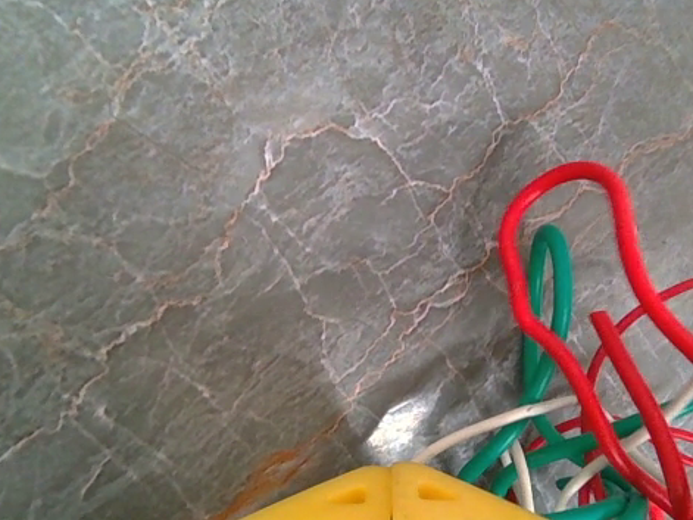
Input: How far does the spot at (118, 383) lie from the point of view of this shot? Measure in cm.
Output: roughly 8.2 cm
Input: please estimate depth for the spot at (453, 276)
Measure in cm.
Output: roughly 10.4 cm
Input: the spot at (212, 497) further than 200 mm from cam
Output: no
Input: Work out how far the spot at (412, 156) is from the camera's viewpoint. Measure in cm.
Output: roughly 9.8 cm
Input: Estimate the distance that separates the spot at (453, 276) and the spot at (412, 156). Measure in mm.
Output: roughly 23 mm
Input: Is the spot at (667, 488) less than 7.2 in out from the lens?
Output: yes
